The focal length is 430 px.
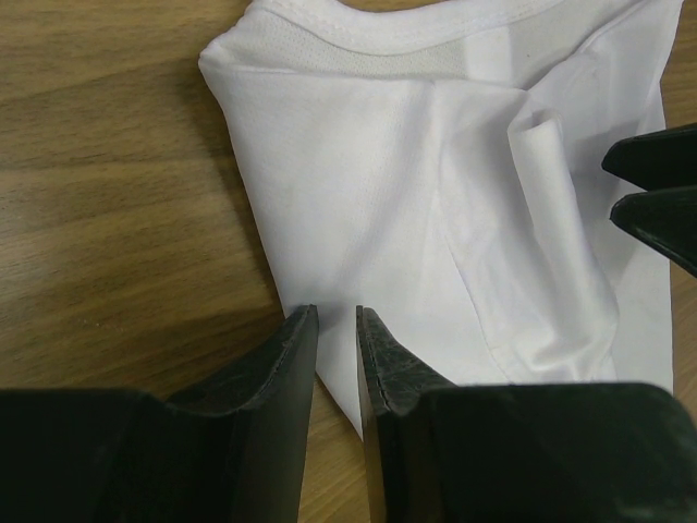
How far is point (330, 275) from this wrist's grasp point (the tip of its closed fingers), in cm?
1.4

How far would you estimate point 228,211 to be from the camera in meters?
0.133

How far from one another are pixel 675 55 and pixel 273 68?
25.8cm

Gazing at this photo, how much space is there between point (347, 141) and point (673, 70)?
23.5 cm

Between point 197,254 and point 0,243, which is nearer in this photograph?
point 0,243

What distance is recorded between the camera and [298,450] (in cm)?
10.5

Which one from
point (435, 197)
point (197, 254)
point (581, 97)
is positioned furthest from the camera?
point (581, 97)

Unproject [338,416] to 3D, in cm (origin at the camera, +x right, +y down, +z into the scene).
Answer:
(-0.5, 5.9, 16.9)

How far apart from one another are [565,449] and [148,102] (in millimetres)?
127

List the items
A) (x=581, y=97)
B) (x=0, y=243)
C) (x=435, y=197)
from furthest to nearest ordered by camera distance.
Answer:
(x=581, y=97) > (x=435, y=197) > (x=0, y=243)

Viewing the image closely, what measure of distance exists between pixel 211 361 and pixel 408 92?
0.116 metres

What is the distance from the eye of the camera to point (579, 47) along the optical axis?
0.660 feet

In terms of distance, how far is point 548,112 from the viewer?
0.178 metres

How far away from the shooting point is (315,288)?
0.487 feet

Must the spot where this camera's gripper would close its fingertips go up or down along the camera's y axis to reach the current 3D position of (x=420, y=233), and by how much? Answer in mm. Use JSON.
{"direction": "up", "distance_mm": 29}

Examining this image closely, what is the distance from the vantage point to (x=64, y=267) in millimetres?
113

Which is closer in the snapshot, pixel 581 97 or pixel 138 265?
pixel 138 265

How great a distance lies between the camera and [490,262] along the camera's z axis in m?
0.187

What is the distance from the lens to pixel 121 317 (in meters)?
0.123

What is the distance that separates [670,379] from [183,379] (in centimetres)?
33.0

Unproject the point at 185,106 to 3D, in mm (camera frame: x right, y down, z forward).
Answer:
(-48, -46, 122)

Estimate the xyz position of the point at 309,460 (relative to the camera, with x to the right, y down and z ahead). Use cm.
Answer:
(-1.6, 7.5, 16.5)

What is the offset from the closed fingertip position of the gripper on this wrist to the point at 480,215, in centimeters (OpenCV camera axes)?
(6.1, -3.8, 3.1)

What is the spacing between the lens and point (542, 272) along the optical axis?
197 mm

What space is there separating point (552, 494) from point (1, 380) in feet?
0.440

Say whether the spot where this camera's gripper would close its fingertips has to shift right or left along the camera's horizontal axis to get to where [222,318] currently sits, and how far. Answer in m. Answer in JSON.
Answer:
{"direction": "left", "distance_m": 0.036}

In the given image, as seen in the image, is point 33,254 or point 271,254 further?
point 271,254
